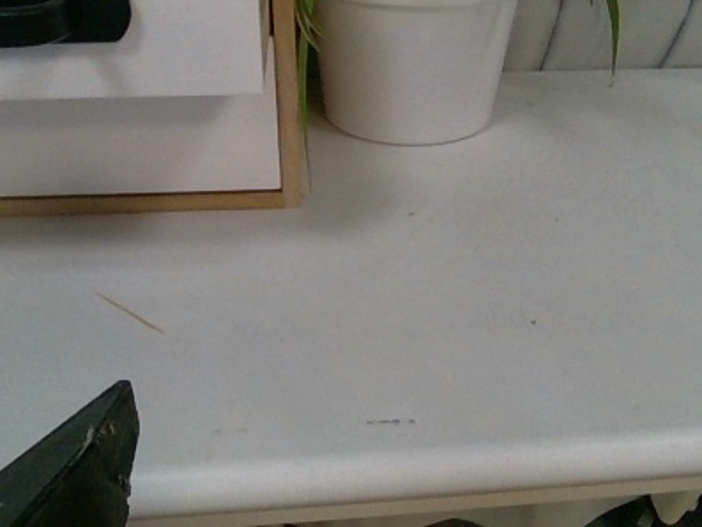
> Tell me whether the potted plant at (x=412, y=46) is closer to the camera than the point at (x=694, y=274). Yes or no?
no
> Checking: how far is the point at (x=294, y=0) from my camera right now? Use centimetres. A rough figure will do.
The point at (x=294, y=0) sits about 39 centimetres away.
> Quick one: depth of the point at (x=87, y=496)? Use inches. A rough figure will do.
Somewhere near 3 inches.
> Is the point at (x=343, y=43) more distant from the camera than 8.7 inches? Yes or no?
yes
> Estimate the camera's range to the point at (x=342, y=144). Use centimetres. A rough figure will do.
55 centimetres.
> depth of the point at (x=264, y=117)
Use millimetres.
About 420 millimetres.
